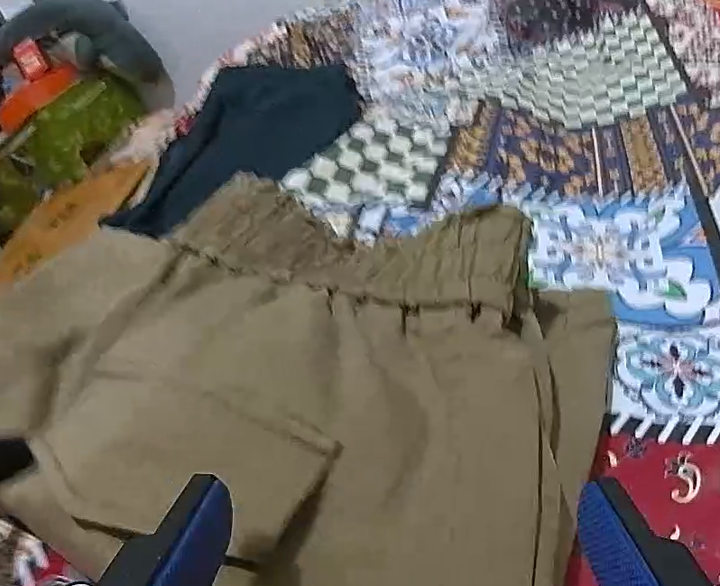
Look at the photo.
Tell me if the surface at (609,97) is farther away than the surface at (642,448). True or false?
True
How far away from the viewer does the surface at (253,496) sit (centimeters)? Digits only.
14.5
How much extra distance from the camera does the surface at (647,136) have compared with the surface at (311,508) (centimeters)? Digits only.
23.5
For this image, determine the depth of the surface at (502,188). In centimeters, please. Digits only.
36.3
